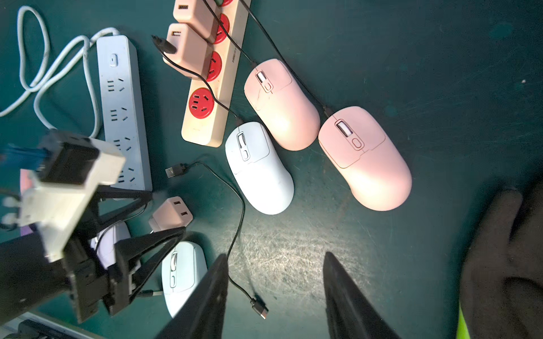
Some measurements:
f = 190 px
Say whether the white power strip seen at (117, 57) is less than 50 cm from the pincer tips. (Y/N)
Y
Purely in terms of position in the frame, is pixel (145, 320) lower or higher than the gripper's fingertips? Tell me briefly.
Pixel (145, 320) is lower in the frame.
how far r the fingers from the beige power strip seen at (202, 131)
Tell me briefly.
Something like 20.1 cm.
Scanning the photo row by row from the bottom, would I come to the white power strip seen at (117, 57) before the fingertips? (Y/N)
N.
